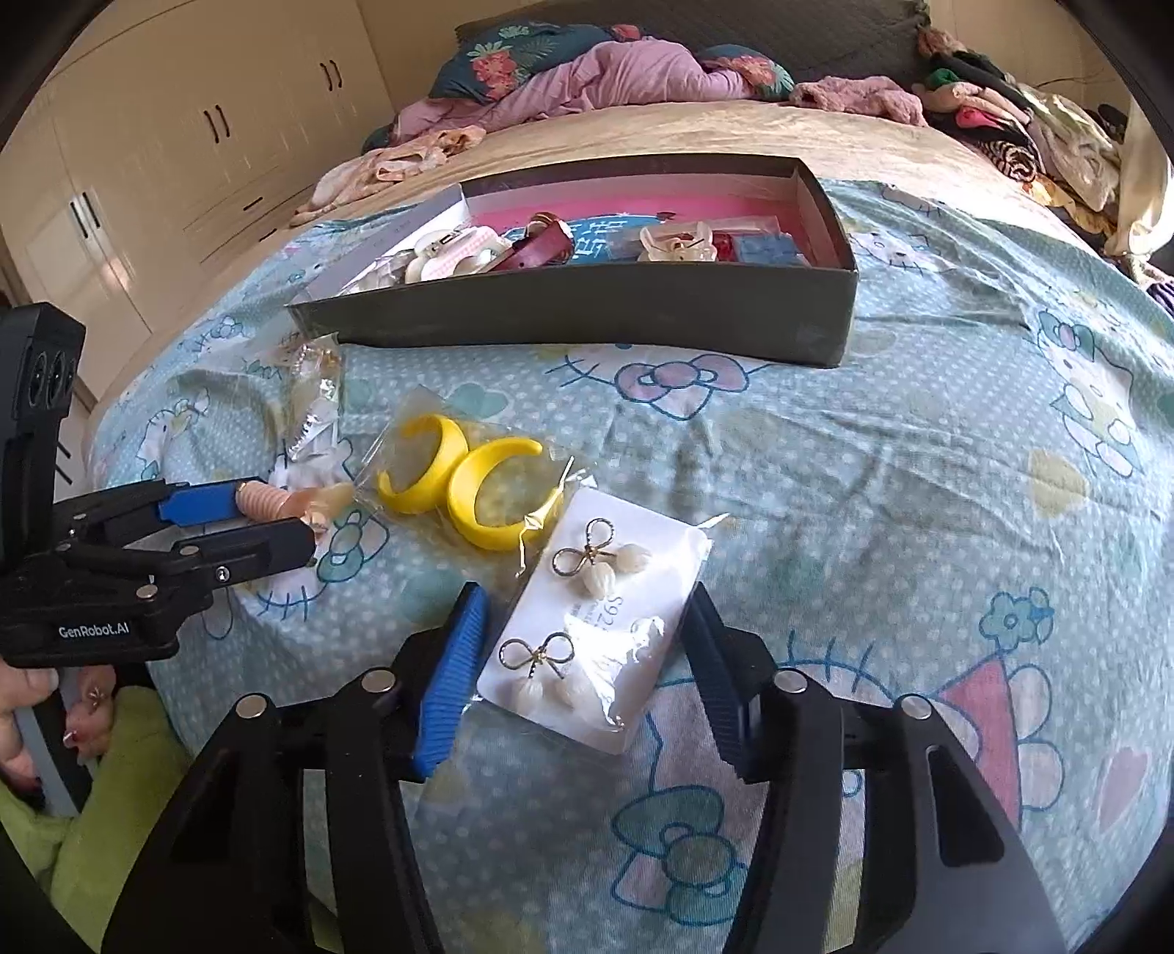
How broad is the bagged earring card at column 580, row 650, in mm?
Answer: Somewhere near 39 mm.
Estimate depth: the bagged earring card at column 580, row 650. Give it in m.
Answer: 0.102 m.
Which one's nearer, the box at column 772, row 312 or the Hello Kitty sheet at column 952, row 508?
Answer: The Hello Kitty sheet is nearer the lens.
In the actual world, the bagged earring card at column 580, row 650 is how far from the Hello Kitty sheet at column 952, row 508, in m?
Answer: Just about 0.117 m.
